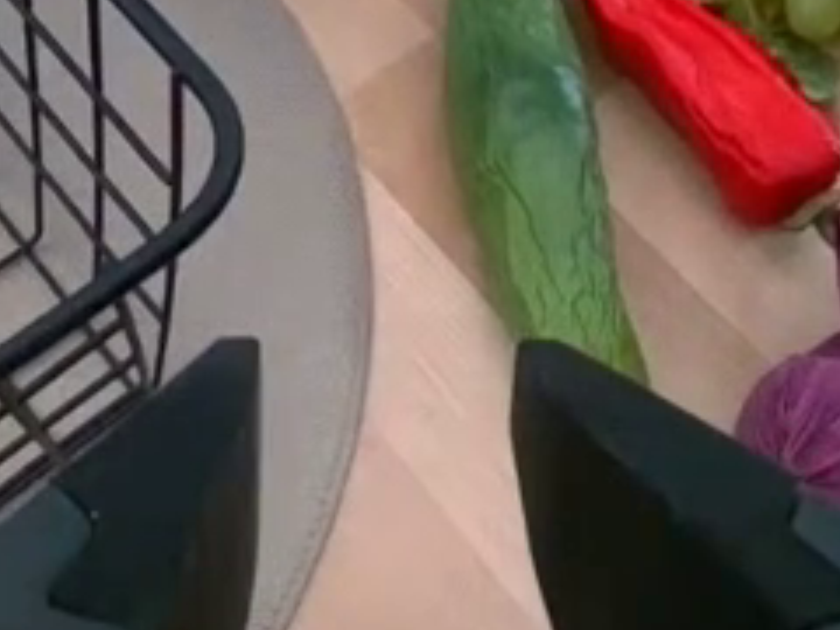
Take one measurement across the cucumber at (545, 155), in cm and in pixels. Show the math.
Actual span ≈ 3.8 cm
Opposite edges: (455, 174), (596, 145)
Span in the image = √((596 - 455)² + (174 - 145)²) = 144 px
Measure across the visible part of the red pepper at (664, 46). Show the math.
Actual span ≈ 2.9 cm
Opposite edges: (628, 76), (709, 10)
Span in the image = √((709 - 628)² + (76 - 10)²) = 104 px
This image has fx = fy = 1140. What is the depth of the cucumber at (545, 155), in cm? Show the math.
Depth = focal length × actual span / span in the image = 1140 × 3.8 / 144 = 30.1 cm
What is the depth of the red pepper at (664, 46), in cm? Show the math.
Depth = focal length × actual span / span in the image = 1140 × 2.9 / 104 = 31.8 cm
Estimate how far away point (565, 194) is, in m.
0.29
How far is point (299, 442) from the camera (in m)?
0.29
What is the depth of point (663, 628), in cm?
7.4
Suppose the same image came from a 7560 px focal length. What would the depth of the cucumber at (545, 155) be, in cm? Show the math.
Depth = focal length × actual span / span in the image = 7560 × 3.8 / 144 = 199.5 cm
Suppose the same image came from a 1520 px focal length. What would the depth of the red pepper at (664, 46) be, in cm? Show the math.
Depth = focal length × actual span / span in the image = 1520 × 2.9 / 104 = 42.4 cm
